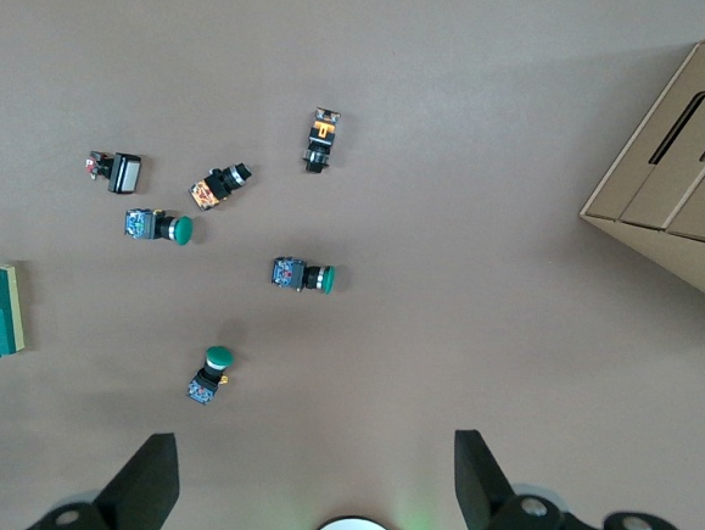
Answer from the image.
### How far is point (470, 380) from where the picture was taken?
It's roughly 66.6 centimeters from the lens.

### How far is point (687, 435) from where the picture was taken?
It's roughly 67.7 centimeters from the lens.

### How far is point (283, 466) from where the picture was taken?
It's roughly 70.0 centimeters from the lens.

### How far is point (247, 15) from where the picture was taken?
It's roughly 57.1 centimeters from the lens.

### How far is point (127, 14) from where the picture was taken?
It's roughly 57.3 centimeters from the lens.

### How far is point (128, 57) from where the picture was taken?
It's roughly 58.4 centimeters from the lens.

